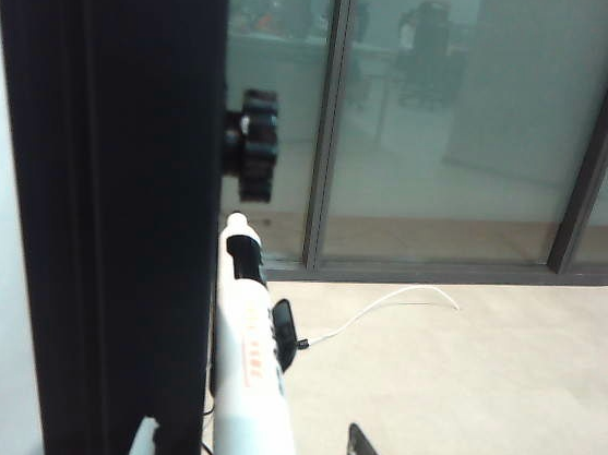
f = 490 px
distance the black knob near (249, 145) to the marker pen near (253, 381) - 0.05 m.
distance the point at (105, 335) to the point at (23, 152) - 0.04 m.
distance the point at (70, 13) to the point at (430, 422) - 1.43 m.
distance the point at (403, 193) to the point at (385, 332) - 0.47 m.
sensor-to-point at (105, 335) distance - 0.10 m.
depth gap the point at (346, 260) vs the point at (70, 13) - 1.68 m.
